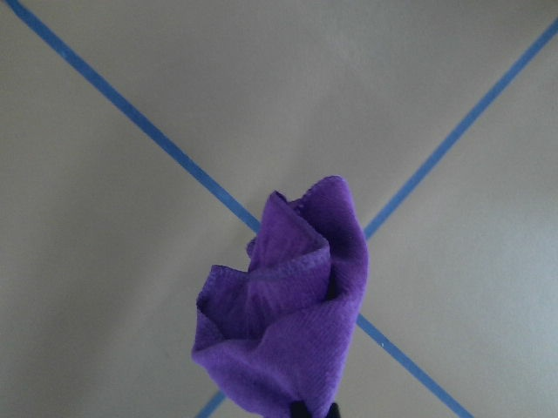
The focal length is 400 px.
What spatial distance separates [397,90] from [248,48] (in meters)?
0.138

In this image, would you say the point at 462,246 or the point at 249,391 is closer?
the point at 249,391

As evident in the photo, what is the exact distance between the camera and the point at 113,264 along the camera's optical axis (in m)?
0.342

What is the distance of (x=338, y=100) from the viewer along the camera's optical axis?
35.8cm

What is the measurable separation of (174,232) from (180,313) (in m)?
0.072

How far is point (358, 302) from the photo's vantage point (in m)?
0.157

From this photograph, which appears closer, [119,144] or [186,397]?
[119,144]

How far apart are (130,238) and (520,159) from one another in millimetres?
372

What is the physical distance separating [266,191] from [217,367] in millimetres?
203

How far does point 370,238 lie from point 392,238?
22mm

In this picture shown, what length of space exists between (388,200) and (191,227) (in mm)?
181

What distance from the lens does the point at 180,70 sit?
0.335 metres

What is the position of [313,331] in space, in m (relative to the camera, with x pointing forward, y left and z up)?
(0.146, -0.012, -0.045)

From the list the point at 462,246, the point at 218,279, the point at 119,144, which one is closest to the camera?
the point at 218,279

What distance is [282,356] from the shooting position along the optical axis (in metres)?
0.150

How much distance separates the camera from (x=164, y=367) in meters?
0.358

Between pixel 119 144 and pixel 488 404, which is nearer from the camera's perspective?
pixel 119 144

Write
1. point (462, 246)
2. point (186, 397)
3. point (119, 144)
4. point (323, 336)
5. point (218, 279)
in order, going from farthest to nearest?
point (462, 246)
point (186, 397)
point (119, 144)
point (218, 279)
point (323, 336)

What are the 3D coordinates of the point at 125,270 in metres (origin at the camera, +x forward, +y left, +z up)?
(0.344, 0.132, -0.054)

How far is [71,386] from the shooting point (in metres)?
0.347

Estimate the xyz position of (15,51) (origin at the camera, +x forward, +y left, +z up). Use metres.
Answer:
(0.314, 0.207, 0.122)

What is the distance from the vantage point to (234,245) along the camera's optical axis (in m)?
0.357

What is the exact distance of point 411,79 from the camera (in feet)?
1.203
